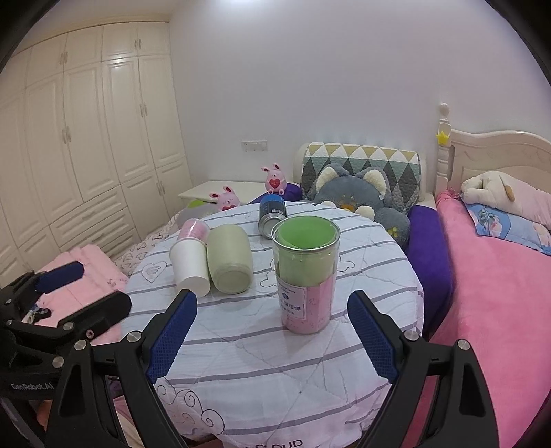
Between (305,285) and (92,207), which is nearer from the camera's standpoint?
(305,285)

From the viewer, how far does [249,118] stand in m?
1.40

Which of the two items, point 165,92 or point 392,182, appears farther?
point 165,92

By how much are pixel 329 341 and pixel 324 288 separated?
7.7 cm

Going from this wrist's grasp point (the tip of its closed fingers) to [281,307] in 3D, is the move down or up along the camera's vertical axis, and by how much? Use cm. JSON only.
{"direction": "down", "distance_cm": 4.8}

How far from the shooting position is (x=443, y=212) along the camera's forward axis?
742 millimetres

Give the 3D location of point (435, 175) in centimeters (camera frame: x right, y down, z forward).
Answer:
(91.8, -33.9, 89.2)

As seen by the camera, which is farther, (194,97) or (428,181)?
(194,97)

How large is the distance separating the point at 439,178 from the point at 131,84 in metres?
2.50

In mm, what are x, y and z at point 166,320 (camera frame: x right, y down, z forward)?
(-46, 37, 79)

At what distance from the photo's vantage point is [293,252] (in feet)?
0.61

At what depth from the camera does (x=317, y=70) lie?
3.137 ft

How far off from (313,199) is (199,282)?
0.88 metres

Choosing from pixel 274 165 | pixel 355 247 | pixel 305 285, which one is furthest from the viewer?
pixel 274 165

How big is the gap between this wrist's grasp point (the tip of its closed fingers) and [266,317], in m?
0.16

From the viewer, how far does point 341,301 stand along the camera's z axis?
0.910 ft

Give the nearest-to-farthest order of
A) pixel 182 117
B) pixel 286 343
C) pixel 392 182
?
pixel 286 343 → pixel 392 182 → pixel 182 117

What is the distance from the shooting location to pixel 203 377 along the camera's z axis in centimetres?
19.6

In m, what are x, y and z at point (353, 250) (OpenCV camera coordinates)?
(0.153, 0.026, 0.375)

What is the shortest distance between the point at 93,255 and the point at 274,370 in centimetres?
130.7

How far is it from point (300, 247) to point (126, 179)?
196.7cm

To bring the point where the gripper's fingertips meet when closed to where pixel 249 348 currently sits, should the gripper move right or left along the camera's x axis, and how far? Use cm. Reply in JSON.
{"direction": "left", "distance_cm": 2.8}

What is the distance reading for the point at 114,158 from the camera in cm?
139.2

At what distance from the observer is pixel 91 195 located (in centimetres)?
129.0

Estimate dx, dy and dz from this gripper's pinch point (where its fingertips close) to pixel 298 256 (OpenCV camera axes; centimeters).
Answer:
(2.3, -1.8, 5.7)

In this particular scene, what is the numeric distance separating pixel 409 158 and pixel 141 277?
119.4cm

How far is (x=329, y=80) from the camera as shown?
960 mm
